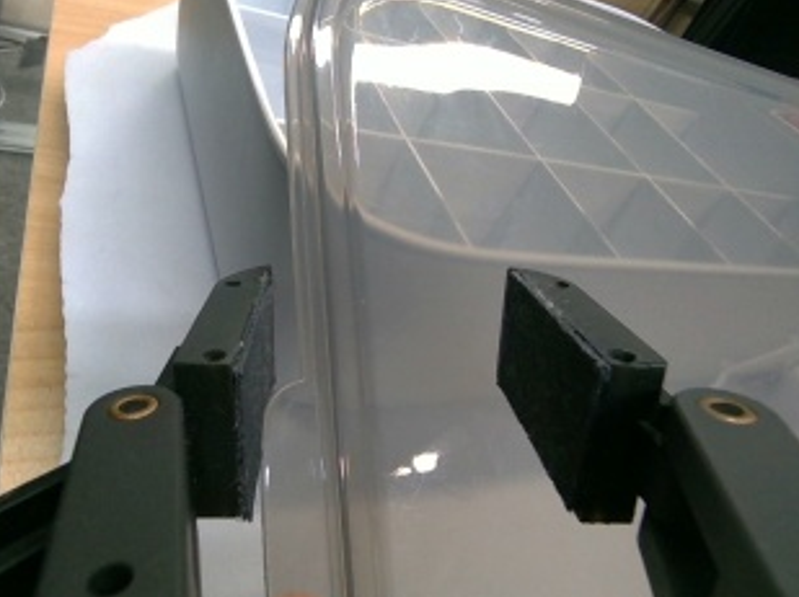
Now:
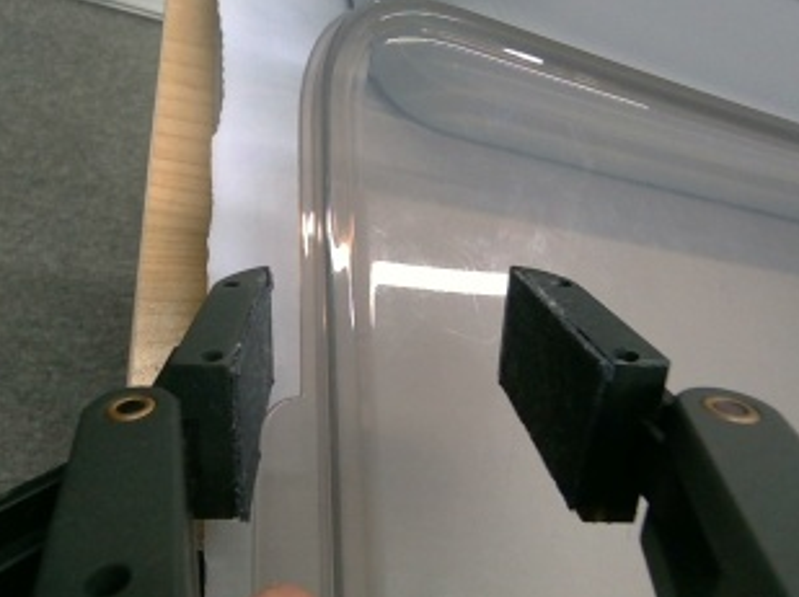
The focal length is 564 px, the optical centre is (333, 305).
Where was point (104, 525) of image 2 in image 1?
on the gripper
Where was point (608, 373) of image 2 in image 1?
on the gripper
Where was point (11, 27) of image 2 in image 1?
out of view
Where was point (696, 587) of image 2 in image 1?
on the gripper
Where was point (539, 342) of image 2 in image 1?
on the gripper
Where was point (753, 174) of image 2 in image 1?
hidden
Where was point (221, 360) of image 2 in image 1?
on the gripper
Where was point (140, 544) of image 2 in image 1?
on the gripper
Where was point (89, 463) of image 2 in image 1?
on the gripper
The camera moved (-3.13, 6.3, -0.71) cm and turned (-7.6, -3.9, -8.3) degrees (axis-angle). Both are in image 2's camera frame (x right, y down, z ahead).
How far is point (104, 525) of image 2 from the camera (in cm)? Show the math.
In image 1: it moves with the camera, so can't triangulate
Estimated depth ≈ 5.3 cm
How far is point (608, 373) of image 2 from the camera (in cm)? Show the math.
In image 1: it moves with the camera, so can't triangulate
Estimated depth ≈ 7.3 cm
